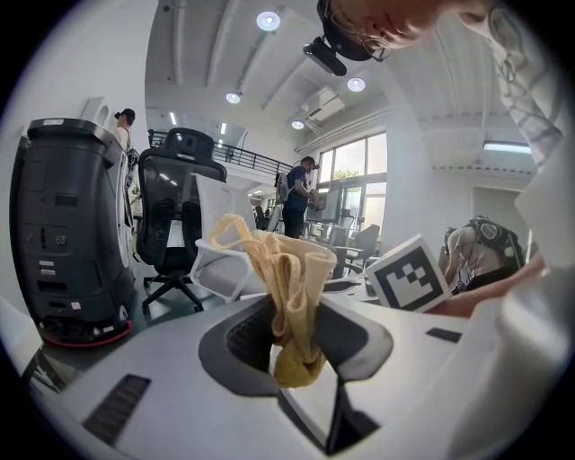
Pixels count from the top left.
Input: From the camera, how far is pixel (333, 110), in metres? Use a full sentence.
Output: The distance from the camera to pixel (333, 110) is 3.996 m.
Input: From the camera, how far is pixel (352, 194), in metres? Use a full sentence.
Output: The distance from the camera to pixel (352, 194) is 4.739 m.
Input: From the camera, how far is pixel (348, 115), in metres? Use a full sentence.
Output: The distance from the camera to pixel (348, 115) is 3.956 m.
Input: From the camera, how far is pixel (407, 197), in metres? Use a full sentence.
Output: The distance from the camera to pixel (407, 197) is 2.968 m.
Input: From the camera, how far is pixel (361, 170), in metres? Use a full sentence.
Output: The distance from the camera to pixel (361, 170) is 4.412 m.
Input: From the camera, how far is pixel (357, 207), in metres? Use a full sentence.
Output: The distance from the camera to pixel (357, 207) is 4.555 m.
